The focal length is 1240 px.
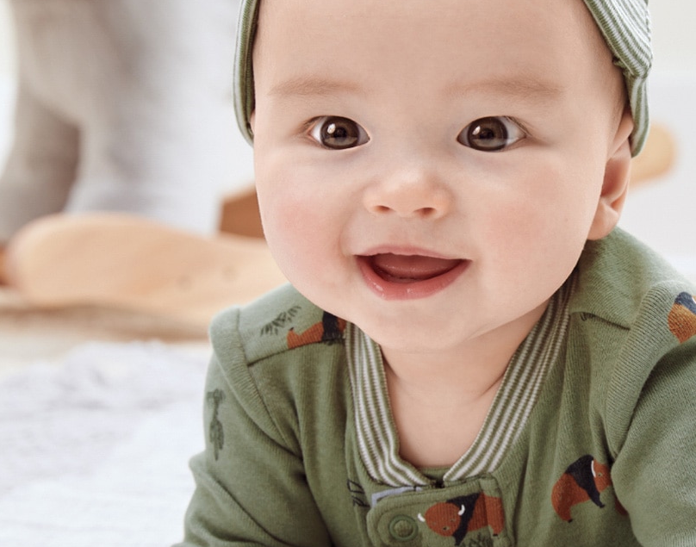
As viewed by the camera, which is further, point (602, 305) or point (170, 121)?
point (170, 121)

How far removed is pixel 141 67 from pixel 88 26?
0.08m

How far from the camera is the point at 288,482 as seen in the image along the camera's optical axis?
0.59 metres

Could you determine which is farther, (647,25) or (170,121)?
(170,121)

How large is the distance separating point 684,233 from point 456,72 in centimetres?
166

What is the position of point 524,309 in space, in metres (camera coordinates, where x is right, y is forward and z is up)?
(0.07, 0.50, -0.01)

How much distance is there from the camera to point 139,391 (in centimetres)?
111

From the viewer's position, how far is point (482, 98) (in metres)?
0.46

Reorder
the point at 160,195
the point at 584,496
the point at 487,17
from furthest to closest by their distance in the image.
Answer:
the point at 160,195
the point at 584,496
the point at 487,17

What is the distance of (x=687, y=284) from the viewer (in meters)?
0.55

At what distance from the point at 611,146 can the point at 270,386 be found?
20 cm

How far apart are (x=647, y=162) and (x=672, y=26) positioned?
0.41 metres

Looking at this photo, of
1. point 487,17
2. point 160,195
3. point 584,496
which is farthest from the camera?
point 160,195

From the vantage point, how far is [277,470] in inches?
23.4

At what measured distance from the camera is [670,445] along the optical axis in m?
0.51

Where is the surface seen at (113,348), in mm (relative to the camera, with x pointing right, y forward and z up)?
(-235, 1234, -75)

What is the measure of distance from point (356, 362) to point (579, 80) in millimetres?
180

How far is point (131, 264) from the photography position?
4.52ft

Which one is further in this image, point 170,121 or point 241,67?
point 170,121

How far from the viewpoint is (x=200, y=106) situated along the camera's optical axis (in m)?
1.47

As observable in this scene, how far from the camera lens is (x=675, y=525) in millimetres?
500

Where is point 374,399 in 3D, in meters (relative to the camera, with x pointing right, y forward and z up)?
(0.01, 0.58, -0.06)

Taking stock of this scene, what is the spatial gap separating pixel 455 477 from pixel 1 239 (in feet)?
3.74
